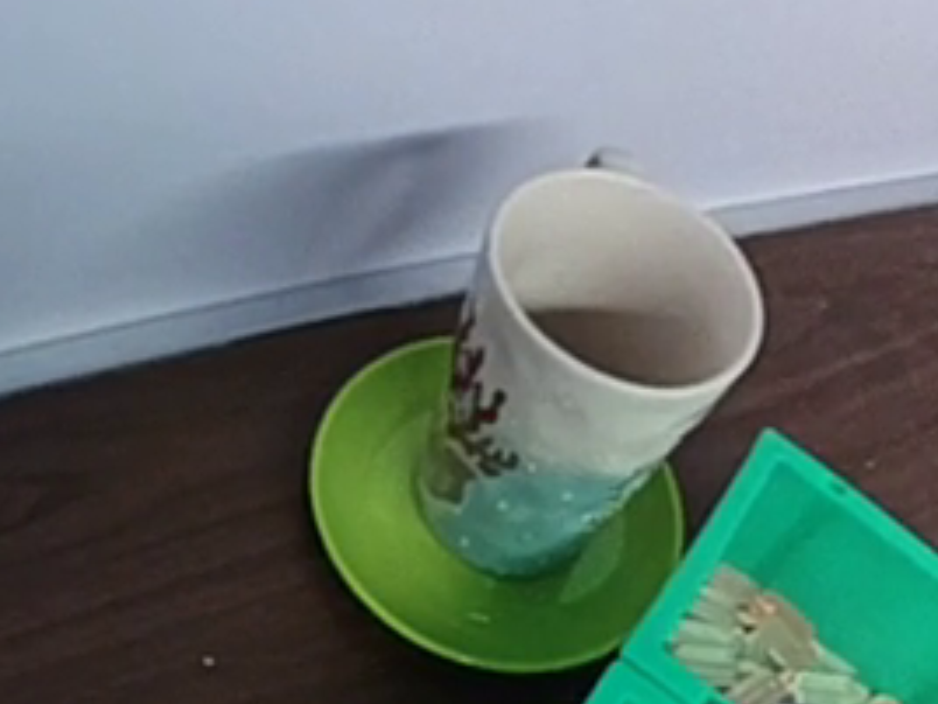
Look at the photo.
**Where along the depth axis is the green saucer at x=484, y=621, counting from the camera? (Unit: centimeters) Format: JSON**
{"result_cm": 43.9}

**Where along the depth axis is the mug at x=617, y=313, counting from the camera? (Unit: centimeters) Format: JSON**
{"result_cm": 41.0}

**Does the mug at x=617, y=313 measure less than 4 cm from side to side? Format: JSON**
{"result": false}

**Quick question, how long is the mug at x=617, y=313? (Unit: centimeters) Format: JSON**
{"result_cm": 14.9}

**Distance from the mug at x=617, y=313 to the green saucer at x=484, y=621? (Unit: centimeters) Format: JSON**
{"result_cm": 12.5}

